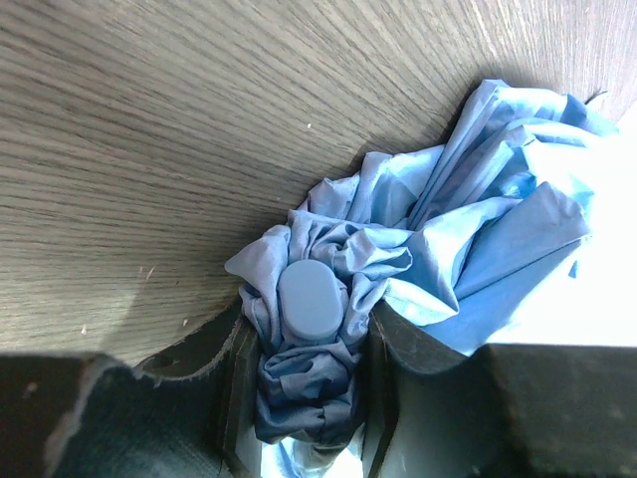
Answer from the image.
The depth of the oval blue cap seen at 311,299 is 10 cm.
As the crow flies, the surface at 123,104 to the oval blue cap seen at 311,299 is 6 cm.
The surface at 249,222 appears at a camera distance of 13 cm.
The distance from the camera to the surface at 594,146 minus the distance to the surface at 401,427 comes out to 11 cm.
Of the two, the surface at 616,394 and the surface at 78,129, the farther is the surface at 78,129.
In camera coordinates, the surface at 123,104 has a depth of 8 cm.
Relative to the camera, the surface at 65,188 sits at a depth of 8 cm.
Going straight from the surface at 594,146 to the surface at 616,394 covers 19 cm.
